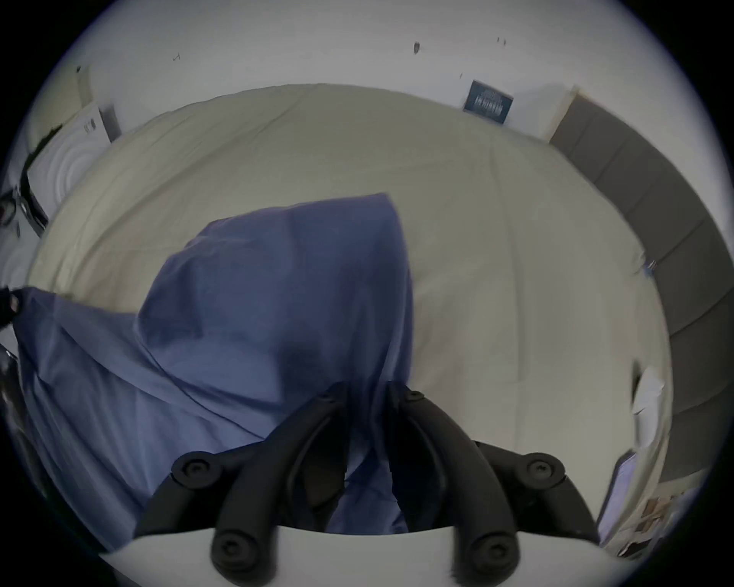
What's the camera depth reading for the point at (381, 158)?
The depth is 211 mm.
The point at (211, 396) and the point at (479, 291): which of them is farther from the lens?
The point at (479, 291), it's more distant.
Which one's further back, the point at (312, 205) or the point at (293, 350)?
The point at (312, 205) is the farther one.
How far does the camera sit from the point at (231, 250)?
About 128 mm from the camera.
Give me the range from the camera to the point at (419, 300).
Maybe 136 mm.
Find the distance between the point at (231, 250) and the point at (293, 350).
They're about 81 mm apart.
